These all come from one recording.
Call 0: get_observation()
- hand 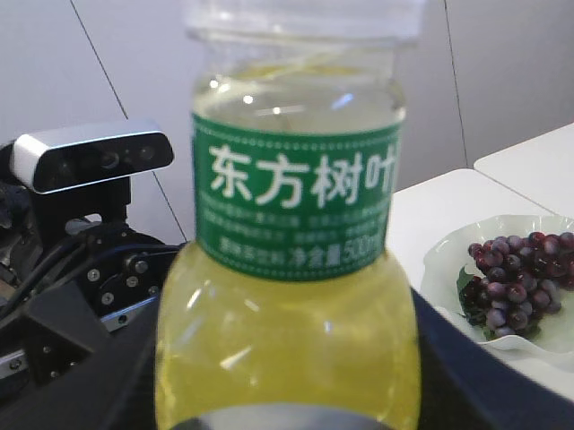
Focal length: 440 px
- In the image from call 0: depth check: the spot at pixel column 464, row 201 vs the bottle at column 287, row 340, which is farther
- The spot at pixel column 464, row 201 is farther.
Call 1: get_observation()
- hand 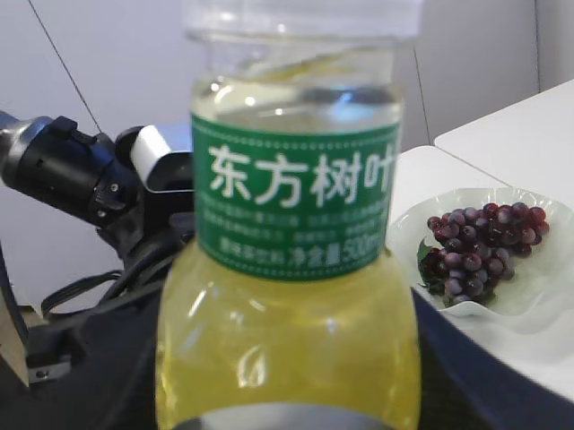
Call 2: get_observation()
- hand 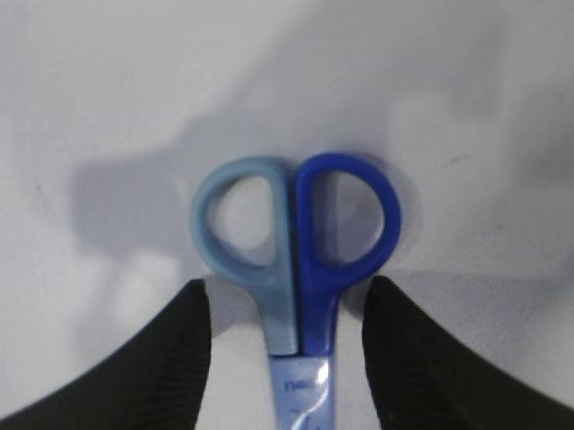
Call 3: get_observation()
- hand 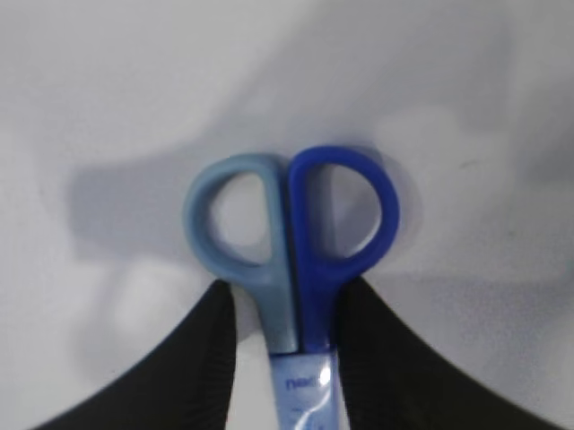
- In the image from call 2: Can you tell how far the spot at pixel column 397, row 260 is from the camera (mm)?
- Estimated at 117 mm.
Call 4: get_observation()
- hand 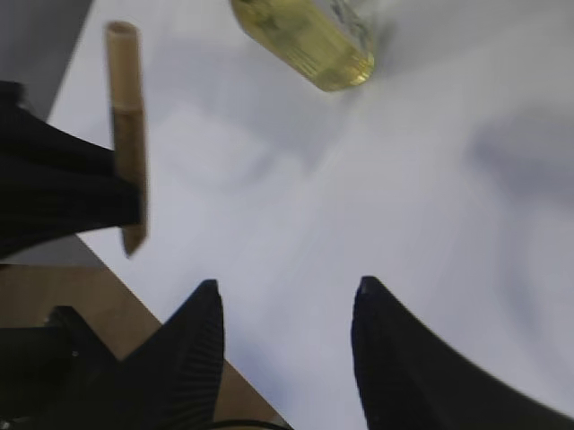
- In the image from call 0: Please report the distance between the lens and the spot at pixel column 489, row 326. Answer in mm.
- Close to 480 mm.
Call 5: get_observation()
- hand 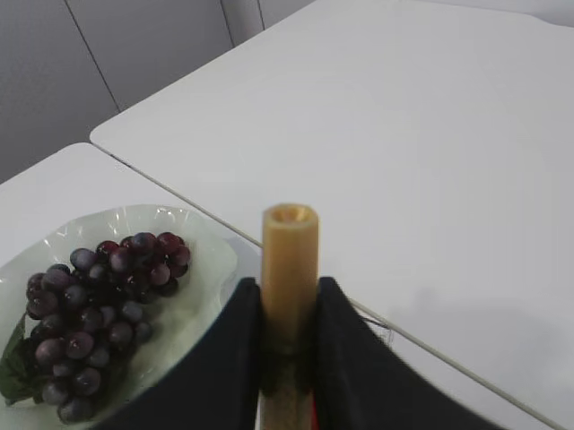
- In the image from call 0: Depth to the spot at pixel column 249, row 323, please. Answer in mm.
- 76 mm, roughly.
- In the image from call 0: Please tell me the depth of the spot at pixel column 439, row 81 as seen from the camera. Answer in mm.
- Depth: 1221 mm.
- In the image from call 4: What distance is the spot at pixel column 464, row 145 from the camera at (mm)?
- It's about 350 mm away.
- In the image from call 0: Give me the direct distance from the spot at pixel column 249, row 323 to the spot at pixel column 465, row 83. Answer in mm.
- Around 1319 mm.
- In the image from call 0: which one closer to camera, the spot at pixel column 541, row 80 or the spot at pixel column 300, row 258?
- Pretty sure it's the spot at pixel column 300, row 258.
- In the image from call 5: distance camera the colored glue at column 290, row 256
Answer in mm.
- I'd estimate 97 mm.
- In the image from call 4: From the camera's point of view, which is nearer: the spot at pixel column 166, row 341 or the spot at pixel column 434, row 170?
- I'd say the spot at pixel column 166, row 341.
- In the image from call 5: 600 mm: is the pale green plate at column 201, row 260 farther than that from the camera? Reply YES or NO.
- NO.
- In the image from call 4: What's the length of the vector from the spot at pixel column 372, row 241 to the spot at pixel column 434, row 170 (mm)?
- Roughly 78 mm.
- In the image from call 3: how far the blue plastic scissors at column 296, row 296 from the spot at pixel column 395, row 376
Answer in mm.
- Just about 41 mm.
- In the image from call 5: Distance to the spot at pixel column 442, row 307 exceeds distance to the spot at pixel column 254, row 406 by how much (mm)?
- 252 mm behind.
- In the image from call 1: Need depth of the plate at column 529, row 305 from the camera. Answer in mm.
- About 458 mm.
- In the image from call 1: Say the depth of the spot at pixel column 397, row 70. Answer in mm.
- Its depth is about 1238 mm.
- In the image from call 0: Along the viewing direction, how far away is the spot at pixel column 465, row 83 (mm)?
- It's about 1246 mm away.
